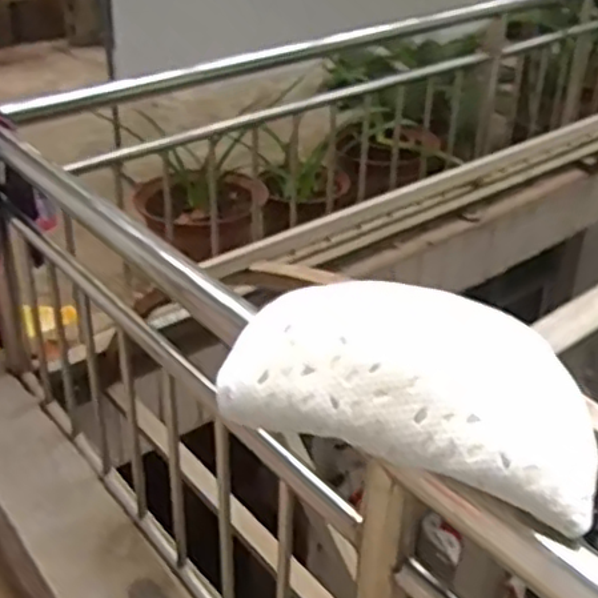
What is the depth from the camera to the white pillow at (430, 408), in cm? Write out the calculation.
Edge pixels: (232, 344), (597, 470)
True size parallel to the image plane ≈ 38.6 cm
Apparent size = √((597 - 232)² + (470 - 344)²) = 386 px
Focal length ≈ 770 px
Distance from the camera = focal length · true size / apparent size = 770 · 38.6 / 386 = 77.0 cm
